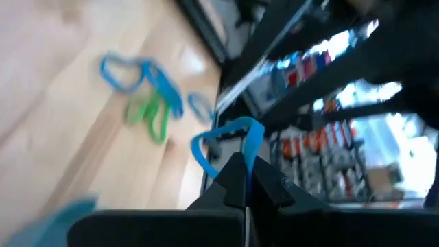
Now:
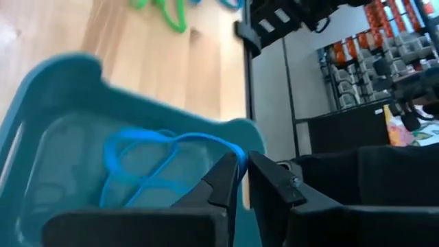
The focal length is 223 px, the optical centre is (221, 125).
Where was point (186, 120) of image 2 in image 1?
hidden
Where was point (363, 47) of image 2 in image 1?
[306, 147]
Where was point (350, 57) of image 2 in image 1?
[295, 152]
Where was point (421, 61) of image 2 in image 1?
[348, 172]
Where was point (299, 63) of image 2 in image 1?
hidden
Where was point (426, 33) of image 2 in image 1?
[352, 151]
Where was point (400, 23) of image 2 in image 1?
[334, 137]
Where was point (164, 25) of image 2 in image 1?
[148, 138]
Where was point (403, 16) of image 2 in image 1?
[336, 133]
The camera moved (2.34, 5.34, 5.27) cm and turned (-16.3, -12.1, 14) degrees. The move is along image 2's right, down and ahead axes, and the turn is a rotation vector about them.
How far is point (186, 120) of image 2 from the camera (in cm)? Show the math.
In image 1: hidden, so can't triangulate
Depth by eye ≈ 17.0 cm
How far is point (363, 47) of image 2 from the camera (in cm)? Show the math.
In image 1: (306, 147)
Lens distortion: small
Corrected for the turn = (306, 147) rotated by (16.3, 12.1, -14) degrees = (364, 51)
Shift in y = 51 − 47 = 4 px, too small to triangulate
Depth by eye ≈ 297.7 cm
